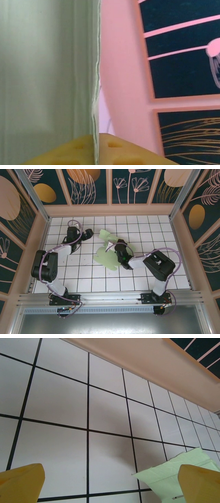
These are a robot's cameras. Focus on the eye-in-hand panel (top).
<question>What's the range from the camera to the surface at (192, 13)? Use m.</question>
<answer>0.425 m</answer>
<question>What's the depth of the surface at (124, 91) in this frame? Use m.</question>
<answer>0.543 m</answer>
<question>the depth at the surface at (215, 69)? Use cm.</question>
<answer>48.1 cm</answer>
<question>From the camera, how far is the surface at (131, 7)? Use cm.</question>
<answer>43.4 cm</answer>
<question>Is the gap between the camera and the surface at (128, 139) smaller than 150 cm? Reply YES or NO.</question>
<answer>YES</answer>
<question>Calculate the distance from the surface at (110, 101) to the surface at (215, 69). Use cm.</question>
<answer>24.8 cm</answer>
